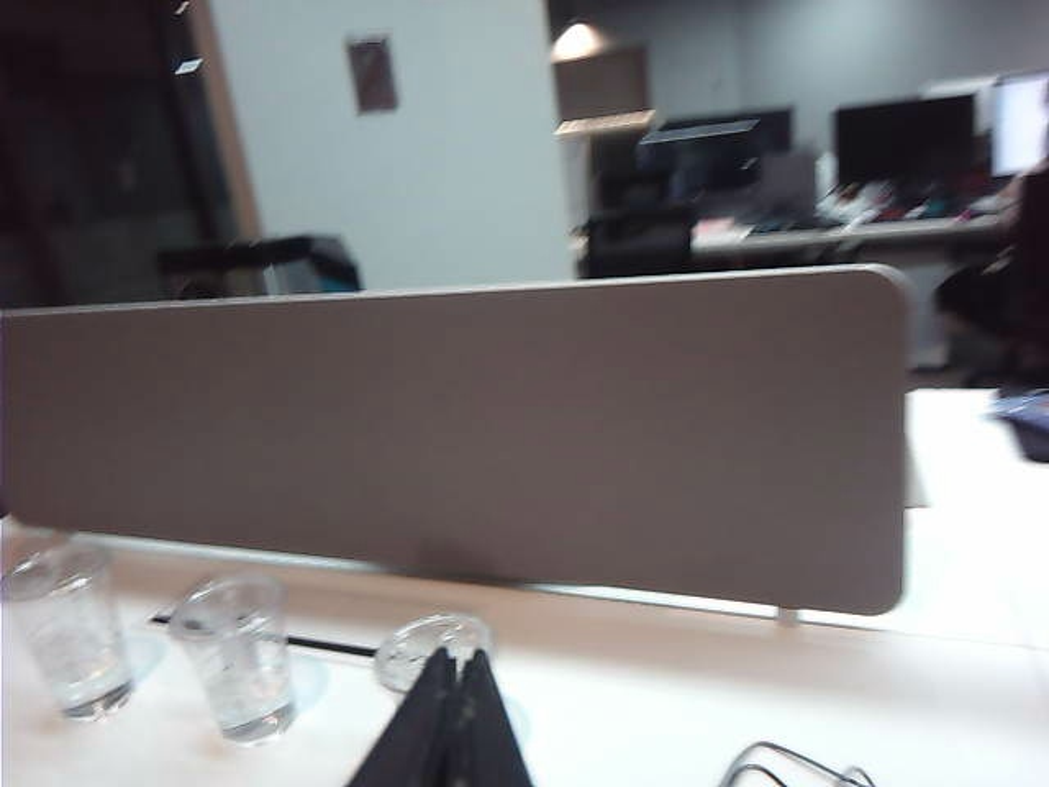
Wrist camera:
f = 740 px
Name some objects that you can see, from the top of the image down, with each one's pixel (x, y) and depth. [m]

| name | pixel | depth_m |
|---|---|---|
| black computer monitor | [774, 133] | 3.984 |
| black computer monitor | [908, 140] | 3.517 |
| black computer monitor | [710, 158] | 3.942 |
| black office chair | [651, 241] | 3.050 |
| gray desk divider | [735, 436] | 0.679 |
| clear drinking glass | [61, 599] | 0.668 |
| clear drinking glass | [231, 630] | 0.627 |
| clear drinking glass | [400, 659] | 0.569 |

